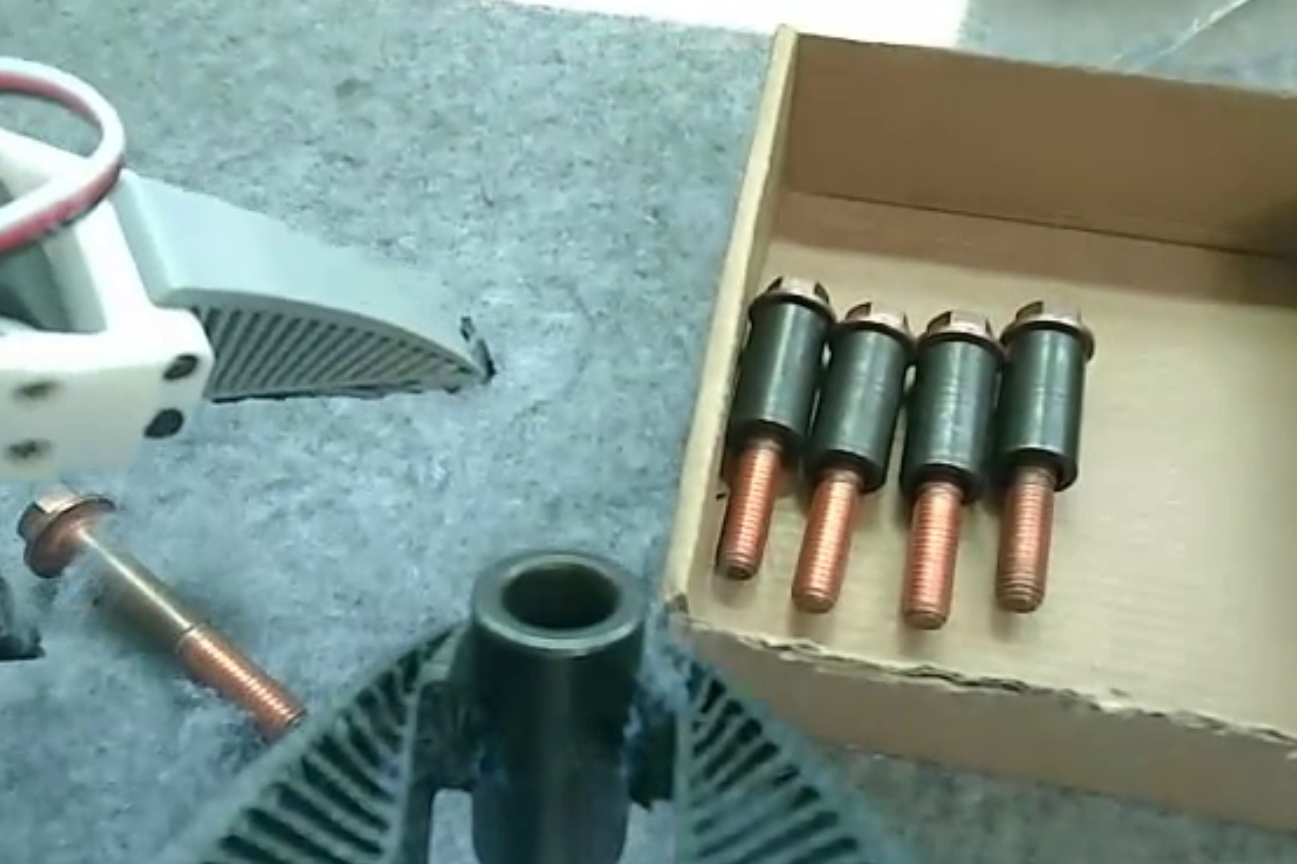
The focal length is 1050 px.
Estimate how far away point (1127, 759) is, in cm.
18.3
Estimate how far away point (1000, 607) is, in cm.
22.2
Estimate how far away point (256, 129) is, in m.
0.304
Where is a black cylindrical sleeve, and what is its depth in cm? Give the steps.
Position in the image: (551, 712)
Opposite edges: (476, 723), (630, 723)
Apparent size = 630 - 476 = 154 px
True size: about 1.7 cm
Distance = focal length * true size / apparent size = 1050 * 1.7 / 154 = 11.6 cm
